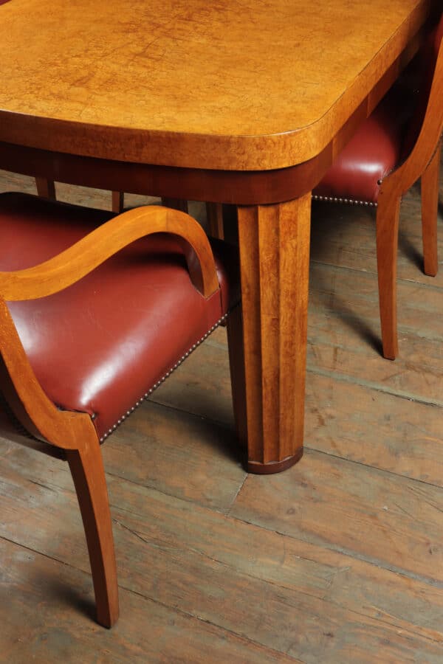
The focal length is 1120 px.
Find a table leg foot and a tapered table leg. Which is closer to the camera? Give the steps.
Table leg foot: pixel (273, 465), depth ≈ 248.8 cm
Tapered table leg: pixel (272, 333), depth ≈ 224.5 cm
Depths: 224.5 < 248.8
Closer: tapered table leg
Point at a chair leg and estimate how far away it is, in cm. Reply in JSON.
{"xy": [96, 527], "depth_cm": 208.0}
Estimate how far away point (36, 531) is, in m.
2.400
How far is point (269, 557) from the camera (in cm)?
232.8
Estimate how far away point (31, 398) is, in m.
1.841
